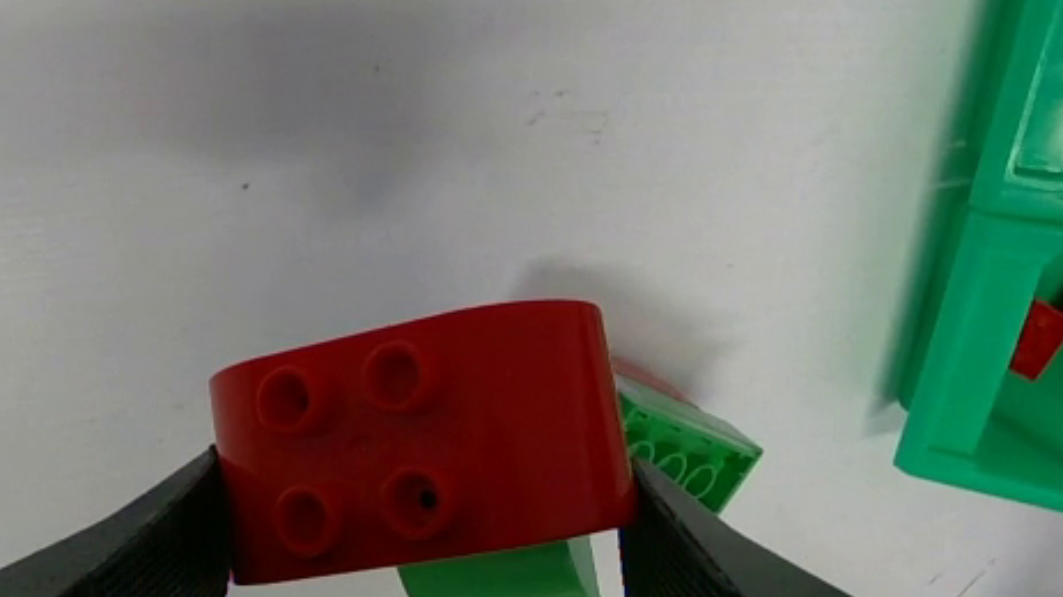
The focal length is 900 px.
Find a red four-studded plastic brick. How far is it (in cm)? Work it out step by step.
Position in the image: (451, 435)
Opposite edges: (227, 473), (616, 408)
Size in the image = sqrt((616 - 227)^2 + (473 - 408)^2) = 394 px
True size: about 5.5 cm
Distance from the camera = focal length * true size / size in the image = 900 * 5.5 / 394 = 12.6 cm
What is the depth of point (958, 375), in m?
0.349
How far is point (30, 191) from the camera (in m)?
0.201
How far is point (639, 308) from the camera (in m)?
0.303
